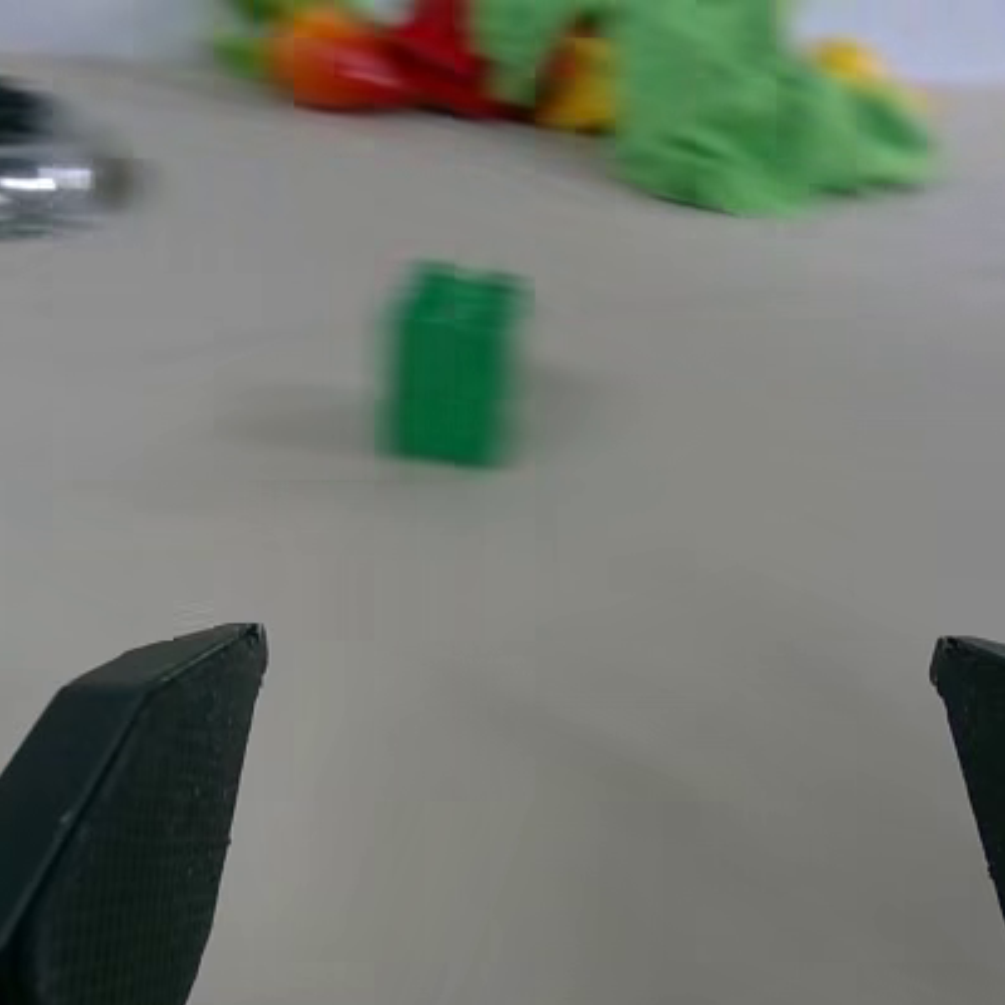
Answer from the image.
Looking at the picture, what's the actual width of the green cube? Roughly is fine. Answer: 33 millimeters
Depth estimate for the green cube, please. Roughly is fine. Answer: 245 millimeters
